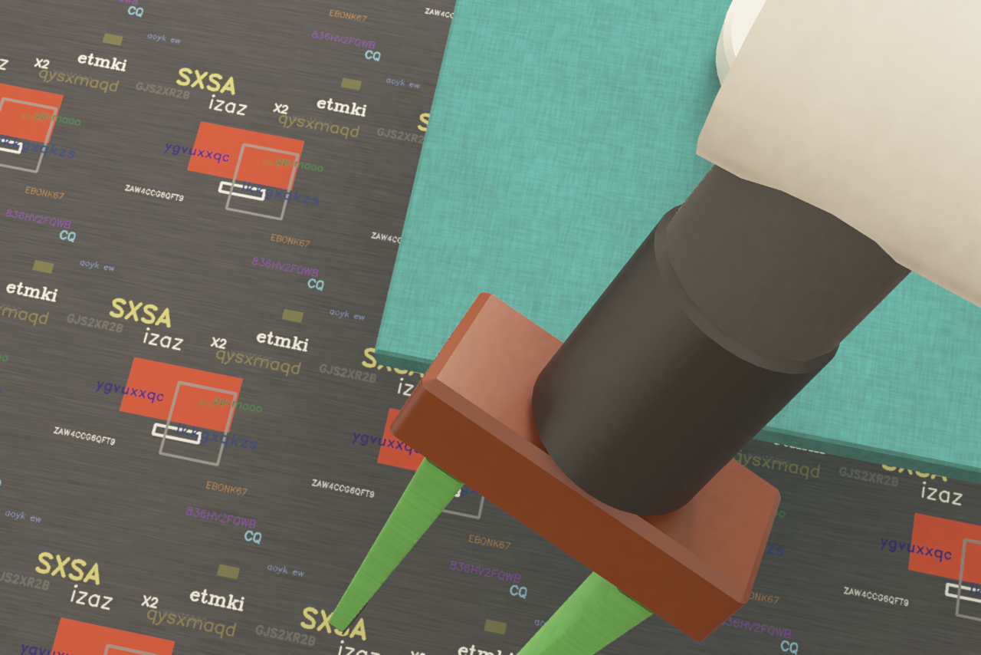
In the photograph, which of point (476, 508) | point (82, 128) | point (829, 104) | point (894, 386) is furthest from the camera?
point (82, 128)

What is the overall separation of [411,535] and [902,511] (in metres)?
1.28

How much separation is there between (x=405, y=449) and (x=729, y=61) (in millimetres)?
947

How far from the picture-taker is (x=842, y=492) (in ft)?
5.47

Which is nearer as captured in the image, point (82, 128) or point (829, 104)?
point (829, 104)

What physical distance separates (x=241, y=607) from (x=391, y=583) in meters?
0.17

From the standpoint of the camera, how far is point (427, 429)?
0.44 m

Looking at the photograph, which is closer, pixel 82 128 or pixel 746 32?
pixel 746 32

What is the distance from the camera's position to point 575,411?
0.41 metres

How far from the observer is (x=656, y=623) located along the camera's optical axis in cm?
162.4

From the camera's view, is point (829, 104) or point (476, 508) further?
point (476, 508)

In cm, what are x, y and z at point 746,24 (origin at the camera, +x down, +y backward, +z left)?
(-17.0, -81.2, -14.4)

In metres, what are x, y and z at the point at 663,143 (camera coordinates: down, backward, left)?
(-0.105, -0.829, -0.099)

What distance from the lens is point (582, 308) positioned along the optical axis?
31.53 inches

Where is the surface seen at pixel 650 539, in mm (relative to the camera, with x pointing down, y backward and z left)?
(63, -431, -48)

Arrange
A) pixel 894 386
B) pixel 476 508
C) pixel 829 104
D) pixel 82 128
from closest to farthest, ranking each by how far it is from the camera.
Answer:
pixel 829 104, pixel 894 386, pixel 476 508, pixel 82 128

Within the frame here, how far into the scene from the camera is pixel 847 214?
13.31 inches

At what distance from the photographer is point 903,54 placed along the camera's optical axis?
314mm

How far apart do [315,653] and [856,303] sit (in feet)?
4.38

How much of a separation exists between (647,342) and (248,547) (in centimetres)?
132.1

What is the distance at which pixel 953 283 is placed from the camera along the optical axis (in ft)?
1.12

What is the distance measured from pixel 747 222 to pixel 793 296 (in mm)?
22

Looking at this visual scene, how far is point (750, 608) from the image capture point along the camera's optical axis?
162.9 centimetres
